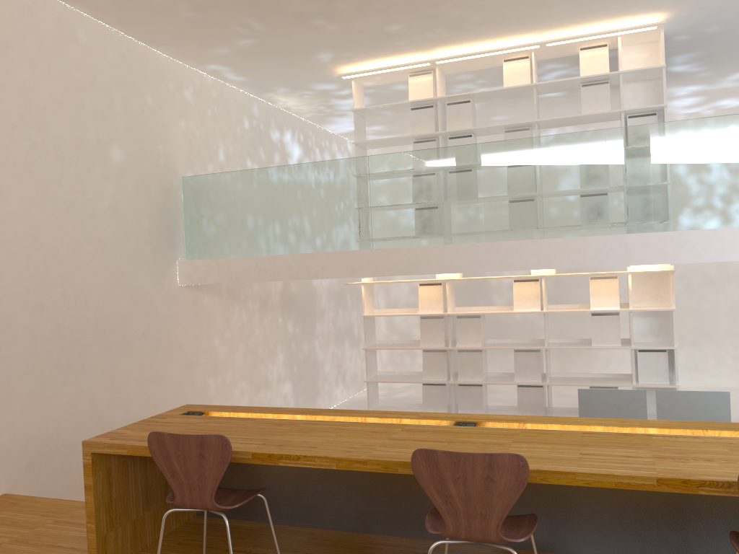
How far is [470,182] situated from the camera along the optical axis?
16.2 feet

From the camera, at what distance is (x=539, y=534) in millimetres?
2867

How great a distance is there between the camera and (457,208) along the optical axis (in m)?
4.98

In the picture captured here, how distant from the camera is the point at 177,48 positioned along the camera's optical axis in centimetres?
559

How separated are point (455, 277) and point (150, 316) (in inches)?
110

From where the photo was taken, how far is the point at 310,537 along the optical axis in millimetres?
3135

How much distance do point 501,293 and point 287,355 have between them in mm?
3955

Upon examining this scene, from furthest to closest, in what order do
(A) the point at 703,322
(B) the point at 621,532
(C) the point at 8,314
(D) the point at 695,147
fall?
1. (A) the point at 703,322
2. (D) the point at 695,147
3. (C) the point at 8,314
4. (B) the point at 621,532

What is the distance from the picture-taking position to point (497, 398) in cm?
892

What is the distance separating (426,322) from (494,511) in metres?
4.25

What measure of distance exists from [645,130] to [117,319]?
13.7ft

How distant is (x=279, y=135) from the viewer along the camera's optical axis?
7708mm

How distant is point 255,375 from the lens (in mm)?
6962

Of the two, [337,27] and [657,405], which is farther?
[337,27]

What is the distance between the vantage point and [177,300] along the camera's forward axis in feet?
18.8

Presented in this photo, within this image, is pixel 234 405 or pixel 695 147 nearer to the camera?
pixel 695 147

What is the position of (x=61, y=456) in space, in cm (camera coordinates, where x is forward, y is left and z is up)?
(447, 215, -126)

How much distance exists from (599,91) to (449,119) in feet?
4.48

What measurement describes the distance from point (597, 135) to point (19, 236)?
159 inches

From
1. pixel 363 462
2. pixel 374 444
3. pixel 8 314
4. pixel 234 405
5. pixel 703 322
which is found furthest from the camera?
pixel 703 322

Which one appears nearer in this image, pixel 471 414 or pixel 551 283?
pixel 471 414

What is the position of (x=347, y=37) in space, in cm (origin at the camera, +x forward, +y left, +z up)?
(549, 19, 206)

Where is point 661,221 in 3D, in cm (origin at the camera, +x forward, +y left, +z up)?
(448, -205, 39)
